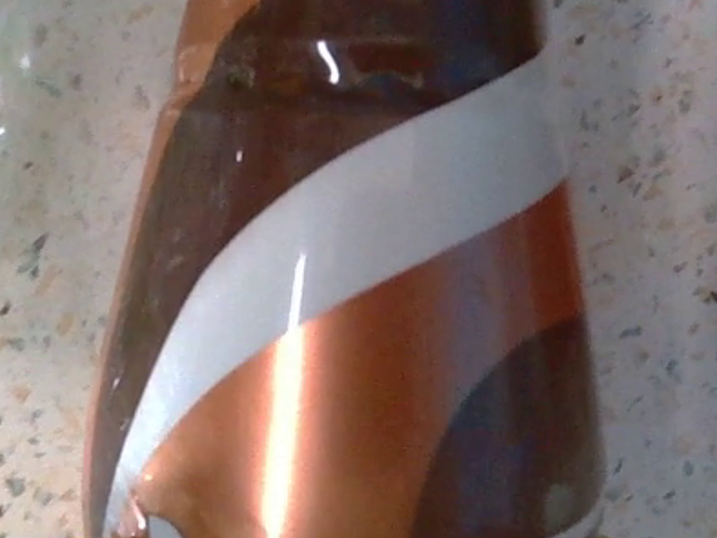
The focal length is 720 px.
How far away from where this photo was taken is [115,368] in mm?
63

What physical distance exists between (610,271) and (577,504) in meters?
0.058

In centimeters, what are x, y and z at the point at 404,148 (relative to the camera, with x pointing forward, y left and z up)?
(5.7, -0.4, 0.9)

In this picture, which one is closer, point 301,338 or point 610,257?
point 301,338

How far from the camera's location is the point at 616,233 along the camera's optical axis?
0.111 meters

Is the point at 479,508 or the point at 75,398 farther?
the point at 75,398

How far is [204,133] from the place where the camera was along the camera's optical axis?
0.197 ft

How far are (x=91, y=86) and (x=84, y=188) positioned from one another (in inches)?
0.55

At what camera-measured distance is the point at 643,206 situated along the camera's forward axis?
0.362 ft

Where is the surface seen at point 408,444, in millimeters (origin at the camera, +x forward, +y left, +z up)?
(55, -4, -14)

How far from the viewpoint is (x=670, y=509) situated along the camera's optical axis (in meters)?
0.122

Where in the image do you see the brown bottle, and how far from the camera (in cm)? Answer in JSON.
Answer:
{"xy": [353, 318], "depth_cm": 5.5}

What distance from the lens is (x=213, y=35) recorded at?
0.201ft

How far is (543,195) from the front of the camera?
62 mm

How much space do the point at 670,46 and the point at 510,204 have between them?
63 millimetres

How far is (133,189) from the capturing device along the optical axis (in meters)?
0.100

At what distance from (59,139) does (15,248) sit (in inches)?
0.67
